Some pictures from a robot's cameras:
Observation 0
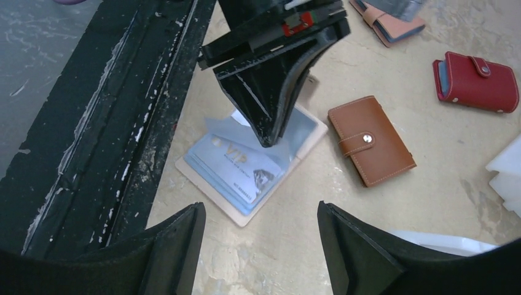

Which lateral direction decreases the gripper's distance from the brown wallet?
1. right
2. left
1
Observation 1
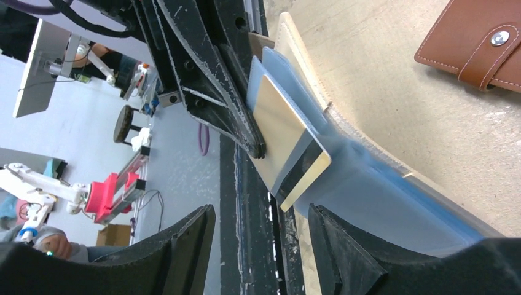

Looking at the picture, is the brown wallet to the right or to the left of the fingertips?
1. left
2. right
2
